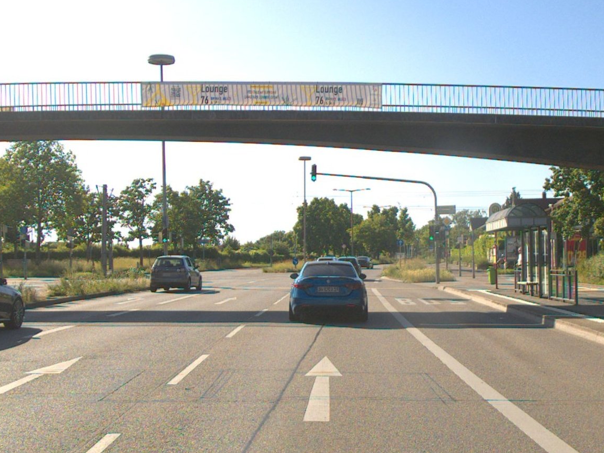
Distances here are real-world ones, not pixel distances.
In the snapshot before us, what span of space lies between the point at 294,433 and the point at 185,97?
71.6ft

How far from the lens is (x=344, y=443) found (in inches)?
283

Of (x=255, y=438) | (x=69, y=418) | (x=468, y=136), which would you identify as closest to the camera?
(x=255, y=438)

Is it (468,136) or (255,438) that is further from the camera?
(468,136)

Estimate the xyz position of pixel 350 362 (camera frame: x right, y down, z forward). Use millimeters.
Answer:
(710, 1905, 12383)

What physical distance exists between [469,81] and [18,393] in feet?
69.2

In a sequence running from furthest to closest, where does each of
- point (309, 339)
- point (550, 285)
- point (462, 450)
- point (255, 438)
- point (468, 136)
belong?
point (468, 136) → point (550, 285) → point (309, 339) → point (255, 438) → point (462, 450)

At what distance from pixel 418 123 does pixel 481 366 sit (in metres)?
18.2

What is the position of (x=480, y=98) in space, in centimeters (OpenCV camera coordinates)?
(593, -403, 2807)

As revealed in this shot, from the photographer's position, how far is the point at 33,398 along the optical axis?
9705 millimetres

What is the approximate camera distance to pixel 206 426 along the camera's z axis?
26.4ft

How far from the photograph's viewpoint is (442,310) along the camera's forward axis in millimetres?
23091

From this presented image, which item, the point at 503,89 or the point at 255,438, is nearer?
the point at 255,438

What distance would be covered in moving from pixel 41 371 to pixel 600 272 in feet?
105

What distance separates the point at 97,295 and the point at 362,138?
38.8ft

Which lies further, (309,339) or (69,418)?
(309,339)

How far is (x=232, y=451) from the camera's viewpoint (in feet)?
22.6

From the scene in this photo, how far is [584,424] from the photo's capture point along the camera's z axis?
7.83 m

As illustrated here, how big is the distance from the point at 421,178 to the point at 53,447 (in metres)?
40.7

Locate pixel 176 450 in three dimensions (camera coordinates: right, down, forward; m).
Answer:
(-1.03, 1.76, 6.98)

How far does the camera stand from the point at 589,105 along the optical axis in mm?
31672

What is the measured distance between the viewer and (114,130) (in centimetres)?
2969

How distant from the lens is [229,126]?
96.9ft
